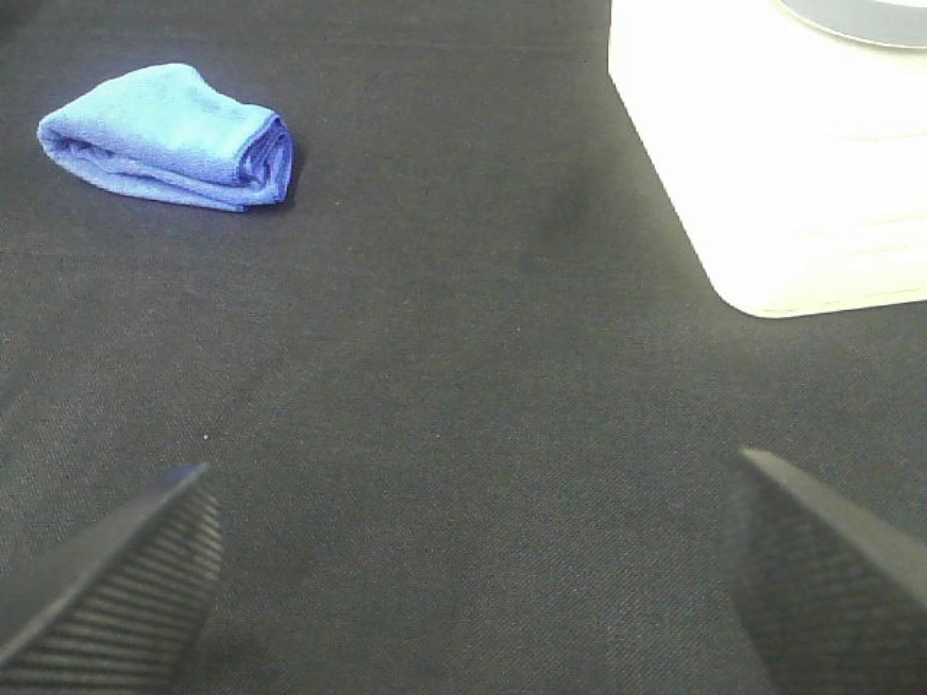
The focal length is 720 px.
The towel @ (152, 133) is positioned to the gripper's left.
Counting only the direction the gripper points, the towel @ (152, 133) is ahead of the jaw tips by 40.0 cm.
